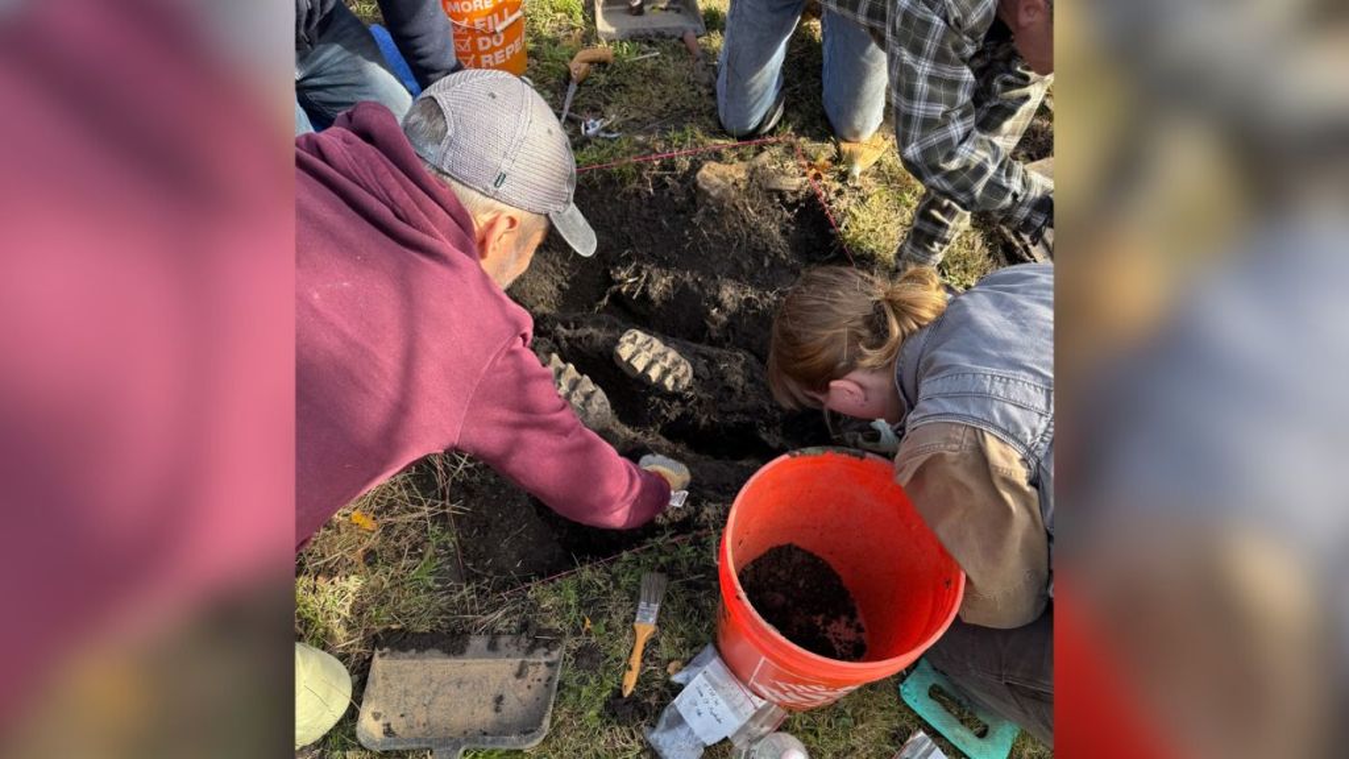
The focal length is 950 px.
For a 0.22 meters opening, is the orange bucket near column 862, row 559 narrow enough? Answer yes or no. no
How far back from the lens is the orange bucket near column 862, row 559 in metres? 1.33
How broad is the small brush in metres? 0.03
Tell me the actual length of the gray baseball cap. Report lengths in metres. 0.27
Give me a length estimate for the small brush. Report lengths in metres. 0.18
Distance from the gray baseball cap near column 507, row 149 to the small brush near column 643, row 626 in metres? 0.69
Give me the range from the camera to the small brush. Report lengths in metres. 1.35
